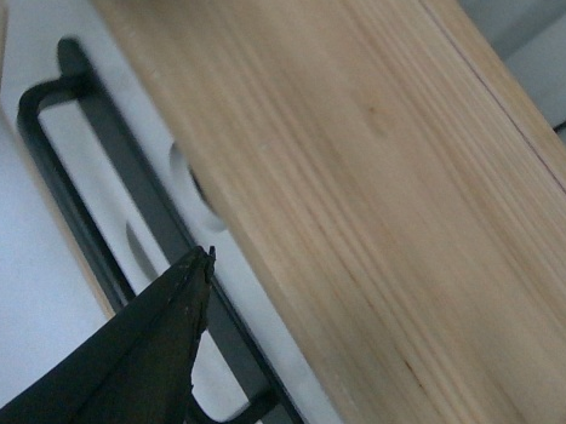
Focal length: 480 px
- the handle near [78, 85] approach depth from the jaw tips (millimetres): 117
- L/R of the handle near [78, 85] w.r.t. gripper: left
